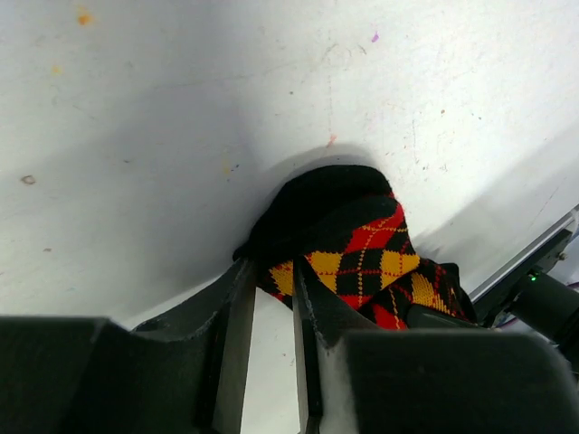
Is the gripper pointing at the black-orange argyle sock at [336, 216] tightly enough, meaning within 4cm? Write 1 for yes and 0 for no.
1
At what distance from the camera does the black-orange argyle sock at [336, 216] appear?
Depth: 15.4cm.
